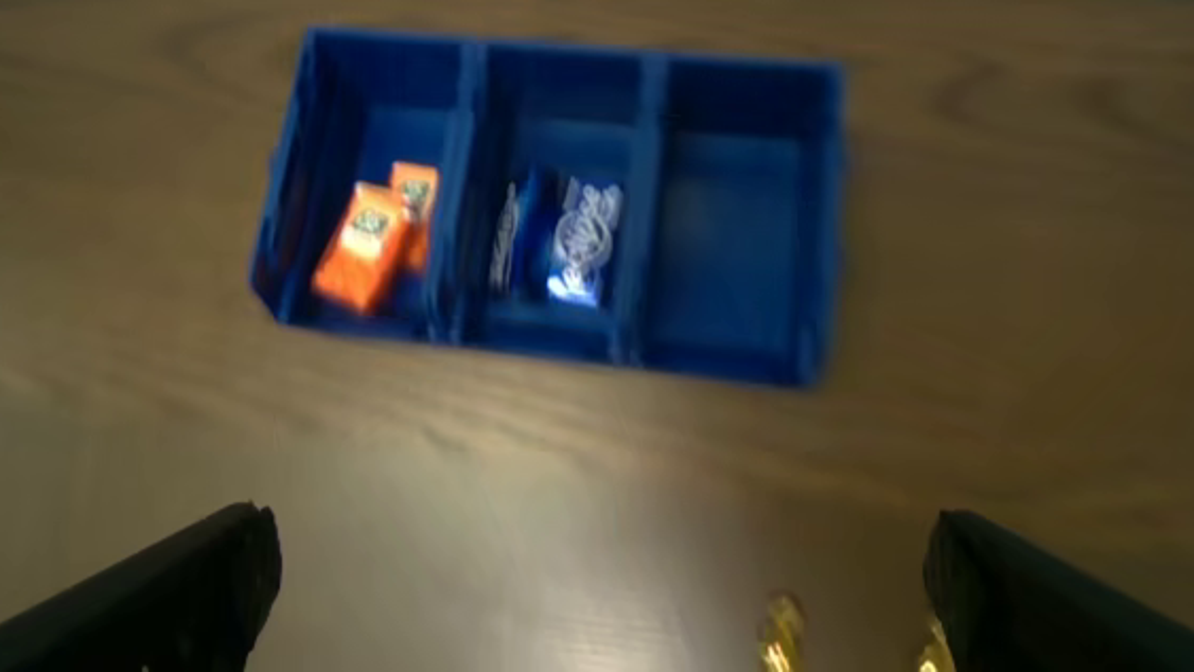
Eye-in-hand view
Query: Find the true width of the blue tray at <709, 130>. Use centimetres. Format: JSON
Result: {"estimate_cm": 17}
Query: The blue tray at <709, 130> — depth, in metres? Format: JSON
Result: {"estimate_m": 0.43}
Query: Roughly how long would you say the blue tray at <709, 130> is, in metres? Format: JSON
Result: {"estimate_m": 0.29}
